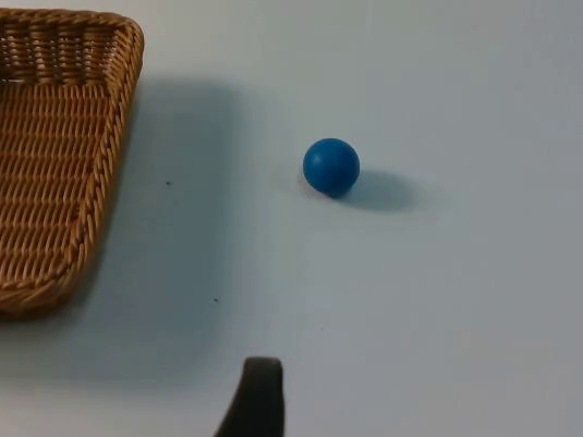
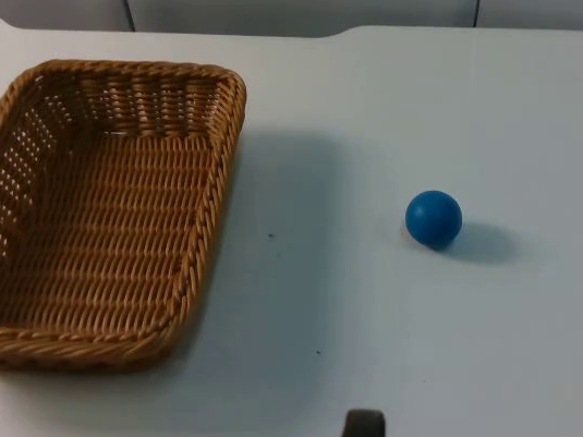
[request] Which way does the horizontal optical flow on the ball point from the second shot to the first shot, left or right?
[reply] left
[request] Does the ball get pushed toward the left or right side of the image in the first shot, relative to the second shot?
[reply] left
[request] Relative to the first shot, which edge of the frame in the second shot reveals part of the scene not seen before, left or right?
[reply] left
